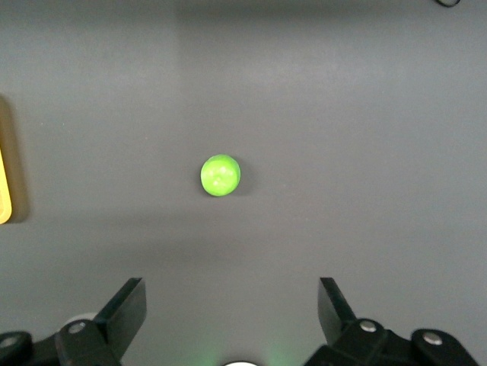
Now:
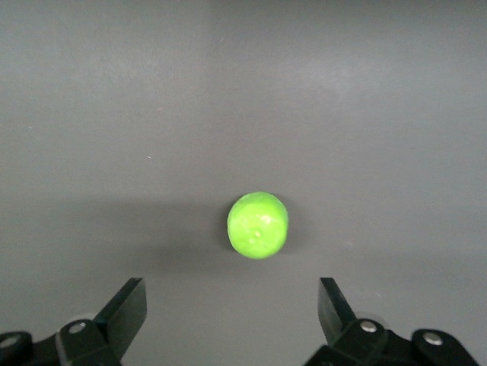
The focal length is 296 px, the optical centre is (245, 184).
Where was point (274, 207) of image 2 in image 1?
[229, 162]
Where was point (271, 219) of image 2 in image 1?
[226, 169]
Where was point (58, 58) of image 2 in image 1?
[80, 74]
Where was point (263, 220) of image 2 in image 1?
[221, 170]
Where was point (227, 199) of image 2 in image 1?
[201, 161]
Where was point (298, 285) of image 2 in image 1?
[253, 217]
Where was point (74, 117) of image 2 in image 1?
[94, 114]
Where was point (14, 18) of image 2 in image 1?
[49, 50]
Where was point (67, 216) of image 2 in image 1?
[93, 182]
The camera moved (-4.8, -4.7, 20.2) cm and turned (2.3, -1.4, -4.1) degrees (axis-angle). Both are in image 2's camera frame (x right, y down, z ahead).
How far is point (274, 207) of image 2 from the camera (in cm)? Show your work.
Match in image 1: (229, 162)
Lens distortion: small
Without the rotation = (229, 162) rotated by (-2.3, 1.4, 4.1) degrees = (237, 173)
Parallax in x = 237 − 274 = -37 px
Pixels from centre = 237 − 245 = -8 px
Depth = (focal length × move right − pixels from centre × move ahead) ÷ parallax = (296 × (-4.8) − (-8) × 20.2) ÷ (-37) = (-1420.8 − (-161.6)) ÷ (-37) = -1259.2 ÷ (-37) = 34.0 cm
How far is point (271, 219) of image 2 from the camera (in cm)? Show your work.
Match in image 1: (226, 169)
Lens distortion: small
Without the rotation = (226, 169) rotated by (-2.3, 1.4, 4.1) degrees = (234, 180)
Parallax in y = 180 − 219 = -39 px
Pixels from centre = 180 − 184 = -4 px
Depth = (focal length × move down − pixels from centre × move ahead) ÷ parallax = (296 × (-4.7) − (-4) × 20.2) ÷ (-39) = (-1391.2 − (-80.8)) ÷ (-39) = -1310.4 ÷ (-39) = 33.6 cm
